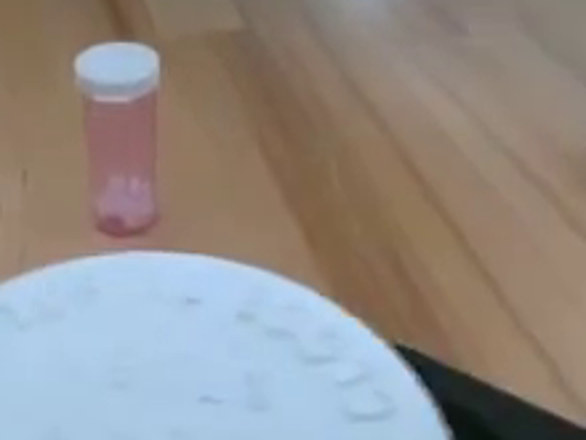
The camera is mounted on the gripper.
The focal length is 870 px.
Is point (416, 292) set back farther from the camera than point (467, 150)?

no

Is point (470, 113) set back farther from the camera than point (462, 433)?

yes

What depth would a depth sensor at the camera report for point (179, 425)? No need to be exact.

72 mm

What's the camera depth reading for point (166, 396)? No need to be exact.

74 mm

